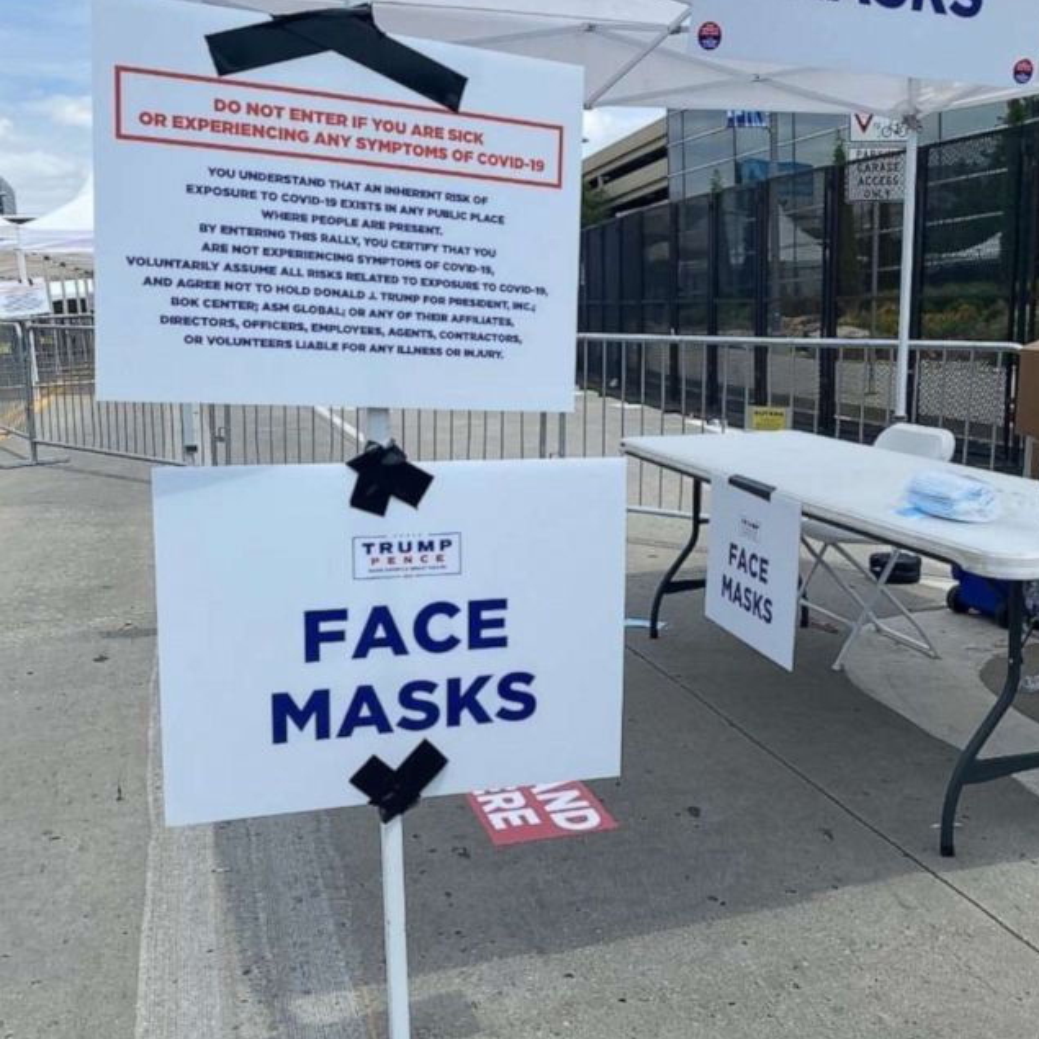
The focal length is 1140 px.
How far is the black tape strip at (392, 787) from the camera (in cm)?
213.3
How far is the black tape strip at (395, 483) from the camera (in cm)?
202.7
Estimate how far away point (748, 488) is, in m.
4.025
